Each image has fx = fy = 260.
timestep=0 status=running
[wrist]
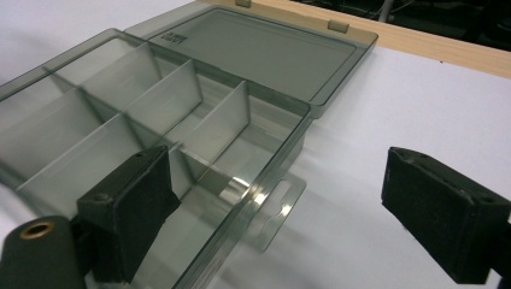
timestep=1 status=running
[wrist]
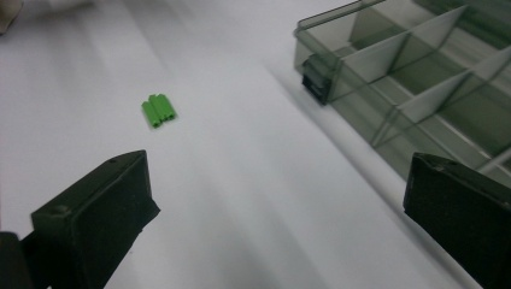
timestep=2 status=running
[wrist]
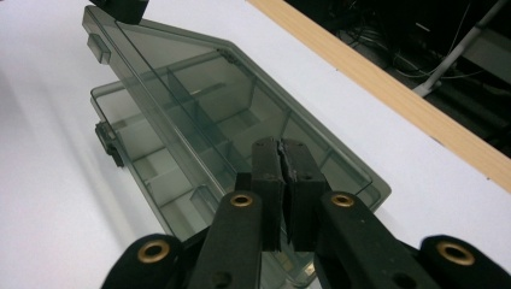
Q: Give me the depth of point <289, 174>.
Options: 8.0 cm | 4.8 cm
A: 8.0 cm
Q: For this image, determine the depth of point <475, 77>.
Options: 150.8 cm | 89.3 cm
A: 150.8 cm
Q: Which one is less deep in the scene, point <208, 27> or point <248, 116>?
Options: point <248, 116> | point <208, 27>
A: point <248, 116>
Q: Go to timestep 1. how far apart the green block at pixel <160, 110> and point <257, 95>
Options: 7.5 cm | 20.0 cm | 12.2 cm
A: 7.5 cm
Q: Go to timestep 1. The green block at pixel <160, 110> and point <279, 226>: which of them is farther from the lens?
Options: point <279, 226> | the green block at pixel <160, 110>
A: the green block at pixel <160, 110>
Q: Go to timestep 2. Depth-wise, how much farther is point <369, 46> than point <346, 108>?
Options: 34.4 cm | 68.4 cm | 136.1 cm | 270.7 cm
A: 136.1 cm
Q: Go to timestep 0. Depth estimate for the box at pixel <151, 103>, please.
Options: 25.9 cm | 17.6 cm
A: 17.6 cm
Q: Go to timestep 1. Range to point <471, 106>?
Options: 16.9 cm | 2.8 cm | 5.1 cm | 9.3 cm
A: 16.9 cm
